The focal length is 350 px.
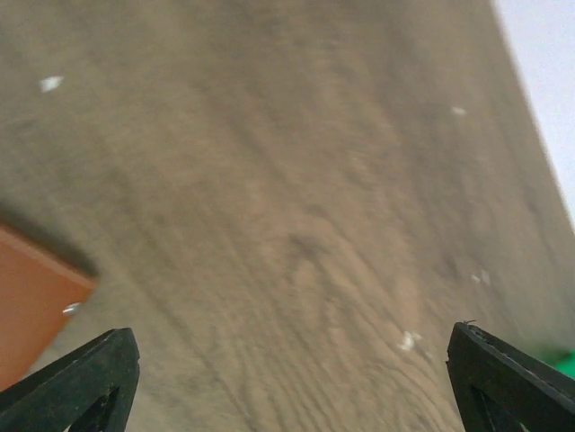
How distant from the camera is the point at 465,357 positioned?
0.09 metres

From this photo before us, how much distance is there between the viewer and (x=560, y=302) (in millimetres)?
478

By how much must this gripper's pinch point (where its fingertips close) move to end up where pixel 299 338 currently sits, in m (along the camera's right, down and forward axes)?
(0.005, 0.051, 0.158)

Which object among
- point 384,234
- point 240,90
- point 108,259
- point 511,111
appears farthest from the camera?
point 511,111

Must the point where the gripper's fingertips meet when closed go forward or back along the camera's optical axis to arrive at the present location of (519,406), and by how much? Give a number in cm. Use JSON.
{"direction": "back", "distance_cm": 2.9}

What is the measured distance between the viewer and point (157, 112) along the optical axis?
211mm

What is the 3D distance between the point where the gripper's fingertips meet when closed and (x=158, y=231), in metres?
0.14

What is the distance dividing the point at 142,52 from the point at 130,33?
12 mm

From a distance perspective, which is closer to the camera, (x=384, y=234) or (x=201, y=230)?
(x=201, y=230)

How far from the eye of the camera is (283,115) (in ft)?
0.85

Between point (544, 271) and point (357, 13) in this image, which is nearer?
point (357, 13)

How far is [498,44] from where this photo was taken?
17.27 inches

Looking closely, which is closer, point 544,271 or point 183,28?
point 183,28

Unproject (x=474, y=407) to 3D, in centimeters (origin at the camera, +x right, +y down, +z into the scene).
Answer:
(4.3, 4.4, 8.1)

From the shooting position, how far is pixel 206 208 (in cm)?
22.3

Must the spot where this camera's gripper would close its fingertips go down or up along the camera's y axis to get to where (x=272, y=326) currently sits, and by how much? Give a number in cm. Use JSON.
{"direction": "down", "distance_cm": 3.9}

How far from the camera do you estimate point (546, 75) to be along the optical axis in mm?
444

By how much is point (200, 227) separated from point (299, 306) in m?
0.09

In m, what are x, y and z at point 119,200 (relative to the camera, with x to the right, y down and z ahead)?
(-0.096, -0.011, 0.196)

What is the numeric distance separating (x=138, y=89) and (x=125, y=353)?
168 mm

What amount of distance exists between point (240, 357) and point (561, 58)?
0.50m

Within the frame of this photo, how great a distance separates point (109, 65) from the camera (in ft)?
0.65

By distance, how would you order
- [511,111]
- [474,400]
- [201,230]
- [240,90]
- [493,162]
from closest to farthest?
[474,400], [201,230], [240,90], [493,162], [511,111]

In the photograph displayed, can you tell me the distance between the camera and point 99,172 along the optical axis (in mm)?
192

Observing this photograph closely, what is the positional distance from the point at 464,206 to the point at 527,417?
1.126 feet

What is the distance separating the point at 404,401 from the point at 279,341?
0.471 ft

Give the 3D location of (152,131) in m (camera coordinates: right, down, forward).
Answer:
(-0.083, -0.052, 0.209)
